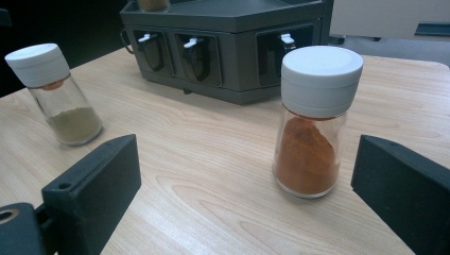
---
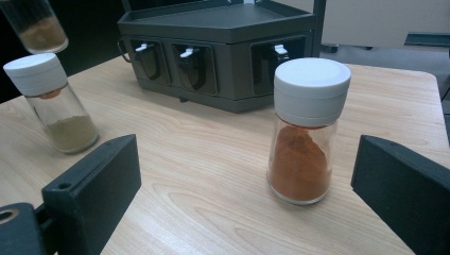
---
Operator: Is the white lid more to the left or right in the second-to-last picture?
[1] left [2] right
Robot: 1
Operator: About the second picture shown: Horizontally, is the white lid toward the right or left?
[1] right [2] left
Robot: 2
